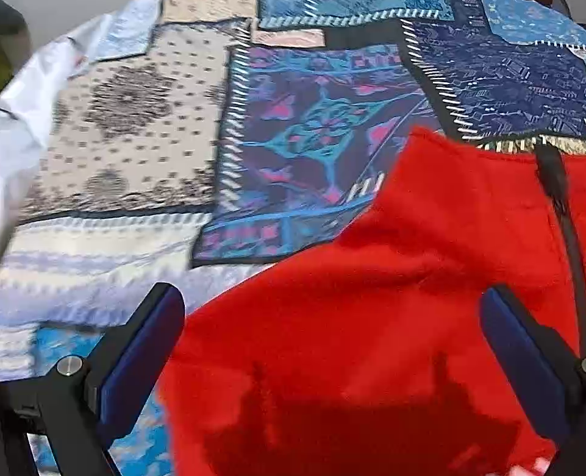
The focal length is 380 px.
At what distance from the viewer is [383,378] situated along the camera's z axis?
202 millimetres

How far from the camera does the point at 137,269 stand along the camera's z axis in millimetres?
279

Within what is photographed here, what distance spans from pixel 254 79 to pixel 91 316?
28.6 centimetres

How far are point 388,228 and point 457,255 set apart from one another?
4.1cm

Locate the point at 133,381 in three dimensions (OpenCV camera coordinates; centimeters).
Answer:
(-3.9, 3.6, 8.1)

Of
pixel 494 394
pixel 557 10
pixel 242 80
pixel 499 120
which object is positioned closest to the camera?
pixel 494 394

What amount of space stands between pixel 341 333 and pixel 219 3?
42.4 centimetres

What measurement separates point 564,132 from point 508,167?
0.322ft

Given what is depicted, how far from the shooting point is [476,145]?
0.803 ft

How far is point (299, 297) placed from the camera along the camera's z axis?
0.216 metres

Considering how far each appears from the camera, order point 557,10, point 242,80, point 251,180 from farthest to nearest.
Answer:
point 557,10 → point 242,80 → point 251,180

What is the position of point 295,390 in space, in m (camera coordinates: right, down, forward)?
(0.000, 0.094, 0.217)

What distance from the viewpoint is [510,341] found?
0.088 m

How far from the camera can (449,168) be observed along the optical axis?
0.624ft

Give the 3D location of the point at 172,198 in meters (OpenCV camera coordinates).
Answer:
(-0.106, -0.032, 0.315)

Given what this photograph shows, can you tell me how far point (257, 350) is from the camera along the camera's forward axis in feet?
0.740

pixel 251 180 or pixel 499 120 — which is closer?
pixel 499 120

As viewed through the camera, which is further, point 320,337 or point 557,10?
point 557,10

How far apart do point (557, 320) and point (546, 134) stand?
0.152 m

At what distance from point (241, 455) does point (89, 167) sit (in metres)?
0.295

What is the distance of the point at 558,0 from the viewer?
2.994 ft

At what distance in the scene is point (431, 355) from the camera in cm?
19.5

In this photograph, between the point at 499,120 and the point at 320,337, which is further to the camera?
the point at 499,120
